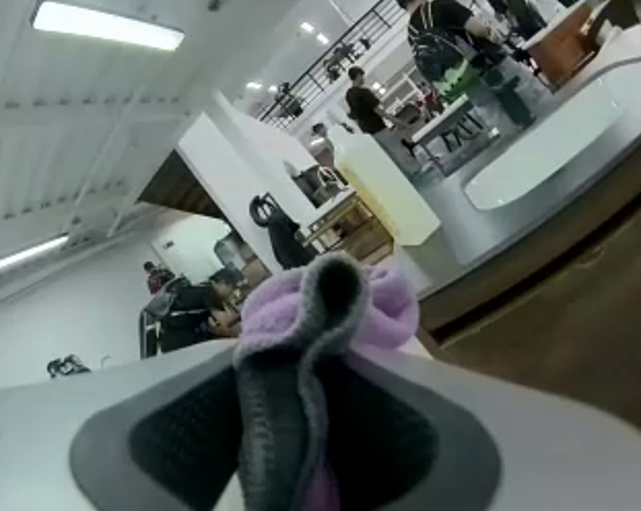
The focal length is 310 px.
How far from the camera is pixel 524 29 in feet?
7.743

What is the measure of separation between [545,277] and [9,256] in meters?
4.387

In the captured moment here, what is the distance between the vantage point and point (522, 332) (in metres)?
0.405

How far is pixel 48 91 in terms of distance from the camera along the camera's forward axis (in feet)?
5.389

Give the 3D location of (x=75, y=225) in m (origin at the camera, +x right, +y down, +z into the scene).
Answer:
(-3.150, -0.260, 3.322)

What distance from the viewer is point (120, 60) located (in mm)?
1953

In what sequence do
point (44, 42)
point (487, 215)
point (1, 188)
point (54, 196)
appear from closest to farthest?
point (487, 215) < point (44, 42) < point (1, 188) < point (54, 196)

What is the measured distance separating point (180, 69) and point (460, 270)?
3383mm

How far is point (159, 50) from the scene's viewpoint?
2184mm

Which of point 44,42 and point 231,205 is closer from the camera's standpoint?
point 44,42

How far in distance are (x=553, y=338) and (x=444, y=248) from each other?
0.209 meters

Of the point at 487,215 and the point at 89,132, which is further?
the point at 89,132

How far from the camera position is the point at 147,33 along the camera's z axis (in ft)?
5.151

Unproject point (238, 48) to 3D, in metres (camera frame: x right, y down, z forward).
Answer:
(-0.846, -2.147, 2.705)

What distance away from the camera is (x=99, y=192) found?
11.624 feet

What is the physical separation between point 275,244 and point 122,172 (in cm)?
337.1

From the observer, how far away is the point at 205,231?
210.13 inches

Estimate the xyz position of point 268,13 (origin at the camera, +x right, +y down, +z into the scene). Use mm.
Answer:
(-485, -2414, 2493)

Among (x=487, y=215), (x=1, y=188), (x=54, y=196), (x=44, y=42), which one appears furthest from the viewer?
(x=54, y=196)

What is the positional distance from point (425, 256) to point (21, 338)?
4.772 meters

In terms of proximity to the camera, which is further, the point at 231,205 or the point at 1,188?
the point at 231,205

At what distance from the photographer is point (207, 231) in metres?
5.326

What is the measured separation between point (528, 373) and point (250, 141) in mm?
3176
